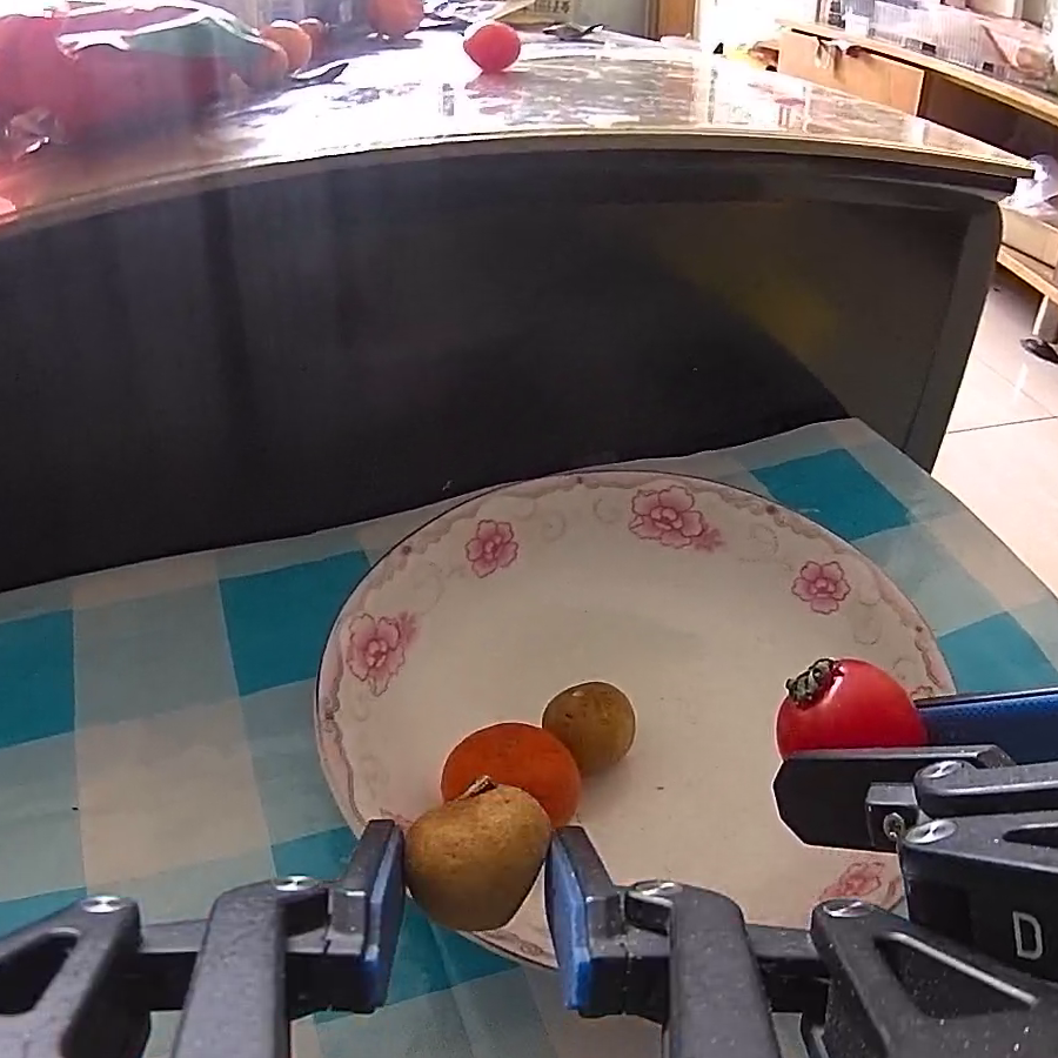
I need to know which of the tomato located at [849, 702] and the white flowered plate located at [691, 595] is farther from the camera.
the white flowered plate
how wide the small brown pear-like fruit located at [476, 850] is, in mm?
22 mm
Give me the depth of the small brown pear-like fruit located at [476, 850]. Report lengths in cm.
14.0 cm
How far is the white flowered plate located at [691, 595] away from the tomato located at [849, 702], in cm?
13.2 cm
